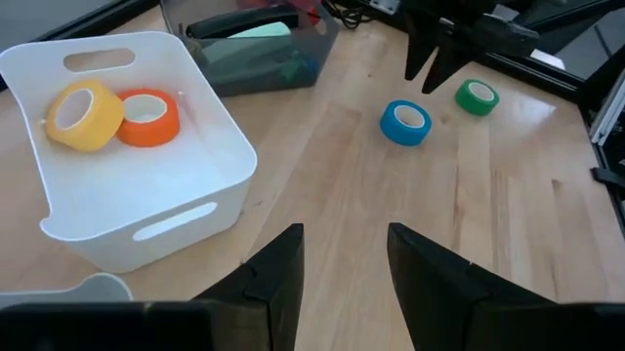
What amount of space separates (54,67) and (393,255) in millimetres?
330

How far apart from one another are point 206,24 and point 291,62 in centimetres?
11.4

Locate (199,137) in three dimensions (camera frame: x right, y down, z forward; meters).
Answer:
(-0.121, -0.043, 0.333)

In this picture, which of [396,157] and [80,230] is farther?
[396,157]

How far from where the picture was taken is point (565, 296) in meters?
0.327

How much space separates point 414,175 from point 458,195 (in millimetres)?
58

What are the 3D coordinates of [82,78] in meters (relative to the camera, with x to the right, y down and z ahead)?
(-0.218, -0.094, 0.294)

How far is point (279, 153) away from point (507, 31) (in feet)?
0.801

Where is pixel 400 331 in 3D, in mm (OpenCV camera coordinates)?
(74, 132, 270)

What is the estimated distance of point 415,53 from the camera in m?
0.373

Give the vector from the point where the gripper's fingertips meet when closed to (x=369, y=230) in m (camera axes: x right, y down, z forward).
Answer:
(0.046, 0.034, 0.214)

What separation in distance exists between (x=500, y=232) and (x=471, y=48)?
206 mm

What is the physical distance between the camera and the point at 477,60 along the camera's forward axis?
0.600 metres

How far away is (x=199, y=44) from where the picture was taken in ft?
1.056

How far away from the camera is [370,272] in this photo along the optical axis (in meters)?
0.297

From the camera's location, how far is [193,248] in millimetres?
273

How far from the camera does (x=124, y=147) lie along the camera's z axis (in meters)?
0.313

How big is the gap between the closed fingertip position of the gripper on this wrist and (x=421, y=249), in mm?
32

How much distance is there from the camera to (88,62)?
0.308 metres

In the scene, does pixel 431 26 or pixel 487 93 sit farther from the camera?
pixel 487 93

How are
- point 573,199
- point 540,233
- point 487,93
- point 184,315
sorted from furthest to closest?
point 487,93 → point 573,199 → point 540,233 → point 184,315

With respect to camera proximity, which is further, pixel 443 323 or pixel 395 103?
pixel 395 103

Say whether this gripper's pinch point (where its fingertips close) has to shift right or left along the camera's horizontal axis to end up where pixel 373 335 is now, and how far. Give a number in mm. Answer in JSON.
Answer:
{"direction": "right", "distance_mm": 39}

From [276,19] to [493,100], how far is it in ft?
1.130

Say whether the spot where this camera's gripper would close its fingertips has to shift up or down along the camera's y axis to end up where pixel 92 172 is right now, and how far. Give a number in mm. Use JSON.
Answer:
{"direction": "up", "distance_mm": 25}

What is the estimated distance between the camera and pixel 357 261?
30.0cm

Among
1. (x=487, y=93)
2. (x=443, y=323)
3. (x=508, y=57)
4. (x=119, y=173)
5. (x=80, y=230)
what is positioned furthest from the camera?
(x=508, y=57)
